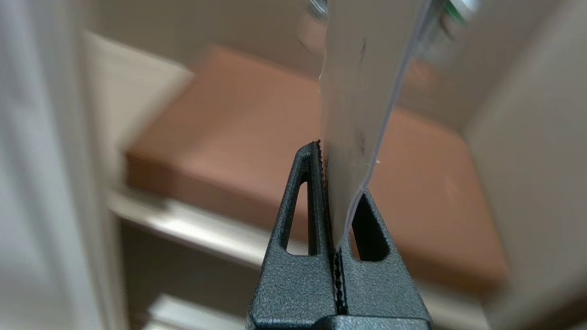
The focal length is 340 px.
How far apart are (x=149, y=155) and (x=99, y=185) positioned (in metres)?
0.14

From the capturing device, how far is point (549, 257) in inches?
20.19

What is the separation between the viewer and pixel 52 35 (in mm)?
258

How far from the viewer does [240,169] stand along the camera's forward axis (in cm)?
54.9

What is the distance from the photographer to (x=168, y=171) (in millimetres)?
530

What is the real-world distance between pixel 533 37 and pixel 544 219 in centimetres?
40.8

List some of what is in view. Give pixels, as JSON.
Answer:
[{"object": "sign", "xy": [362, 97]}]

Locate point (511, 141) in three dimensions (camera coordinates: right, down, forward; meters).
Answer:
(0.448, -0.048, 0.699)

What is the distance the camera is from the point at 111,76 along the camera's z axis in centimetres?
78.2

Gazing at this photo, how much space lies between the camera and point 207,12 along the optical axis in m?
0.80

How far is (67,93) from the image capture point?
0.963 ft

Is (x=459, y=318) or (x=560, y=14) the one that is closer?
(x=459, y=318)

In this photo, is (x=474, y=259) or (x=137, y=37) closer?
(x=474, y=259)

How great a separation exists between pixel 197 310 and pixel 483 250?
0.64 metres

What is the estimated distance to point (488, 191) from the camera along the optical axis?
0.71 meters

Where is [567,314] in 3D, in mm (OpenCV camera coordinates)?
(404, 221, 494)

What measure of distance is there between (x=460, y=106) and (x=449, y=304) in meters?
0.49

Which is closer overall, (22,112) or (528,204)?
(22,112)
